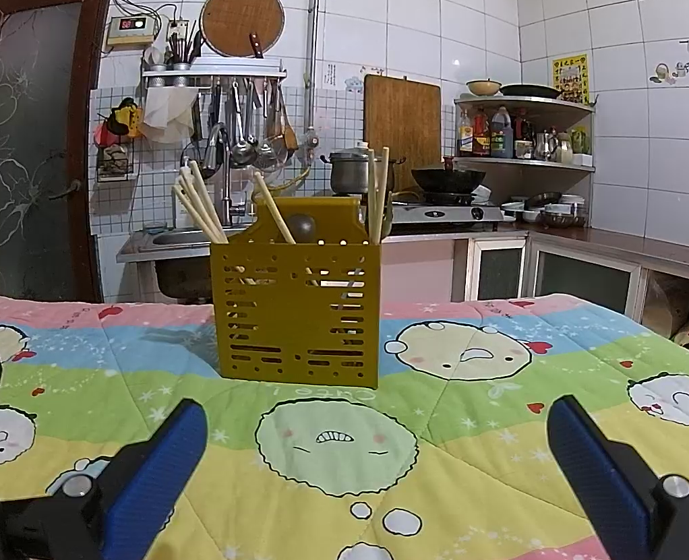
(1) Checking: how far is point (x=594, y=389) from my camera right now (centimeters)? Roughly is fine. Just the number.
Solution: 31
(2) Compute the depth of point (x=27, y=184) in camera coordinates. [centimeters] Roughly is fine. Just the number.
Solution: 135
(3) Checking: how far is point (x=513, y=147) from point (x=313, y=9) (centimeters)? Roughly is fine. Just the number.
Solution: 122
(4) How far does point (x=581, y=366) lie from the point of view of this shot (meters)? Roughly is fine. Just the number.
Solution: 0.36
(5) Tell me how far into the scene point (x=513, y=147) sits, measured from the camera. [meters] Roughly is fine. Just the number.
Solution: 1.96
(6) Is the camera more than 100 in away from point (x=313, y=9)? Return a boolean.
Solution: False
